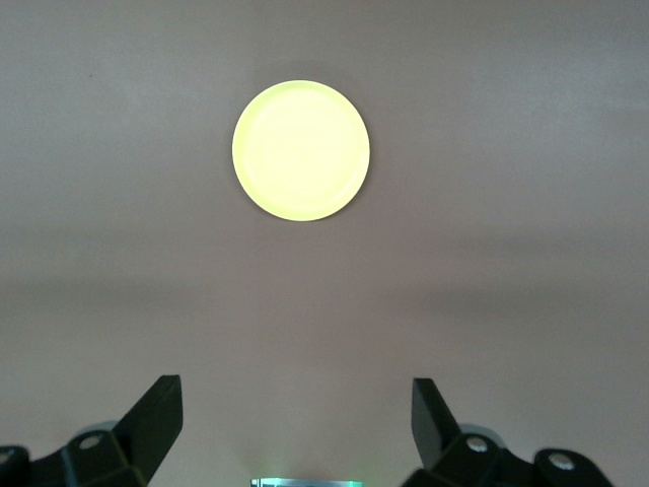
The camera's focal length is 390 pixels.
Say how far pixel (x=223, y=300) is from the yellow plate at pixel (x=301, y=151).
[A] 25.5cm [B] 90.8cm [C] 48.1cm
A
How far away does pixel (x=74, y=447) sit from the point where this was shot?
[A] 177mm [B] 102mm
B
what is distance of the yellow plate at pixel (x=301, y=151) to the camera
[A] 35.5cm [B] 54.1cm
B
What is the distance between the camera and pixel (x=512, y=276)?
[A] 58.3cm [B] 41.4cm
A
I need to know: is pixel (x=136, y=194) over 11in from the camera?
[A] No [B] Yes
B
